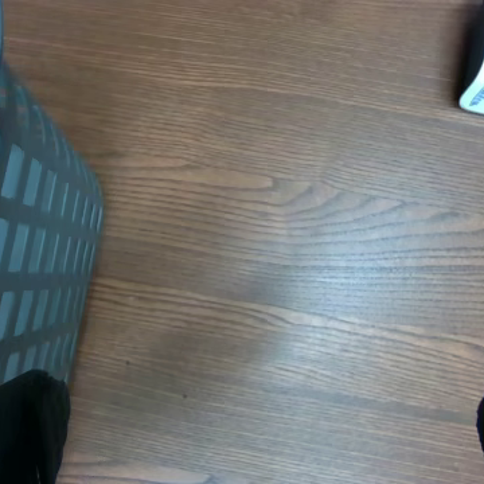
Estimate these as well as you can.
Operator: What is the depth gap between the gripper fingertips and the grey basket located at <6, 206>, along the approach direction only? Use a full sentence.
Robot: To be level with the grey basket located at <6, 206>, the gripper must still advance 122mm.
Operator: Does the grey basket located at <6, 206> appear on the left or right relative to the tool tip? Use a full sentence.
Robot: The grey basket located at <6, 206> is positioned to the gripper's left.
